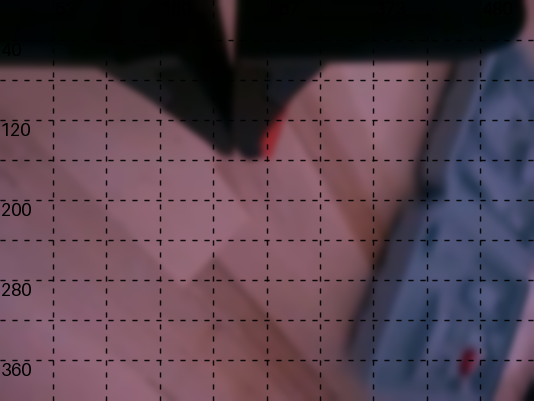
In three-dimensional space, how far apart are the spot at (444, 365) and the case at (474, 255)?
roughly 8.3 centimeters
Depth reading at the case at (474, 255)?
roughly 26.1 centimeters
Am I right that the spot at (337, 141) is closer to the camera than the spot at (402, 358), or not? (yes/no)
yes
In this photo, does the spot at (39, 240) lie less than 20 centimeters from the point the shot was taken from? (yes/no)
yes
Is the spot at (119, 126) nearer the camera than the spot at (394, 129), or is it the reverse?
the spot at (119, 126)
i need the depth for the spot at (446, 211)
roughly 22.9 centimeters
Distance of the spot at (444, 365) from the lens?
roughly 26.1 centimeters
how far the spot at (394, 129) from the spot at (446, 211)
roughly 6.2 centimeters
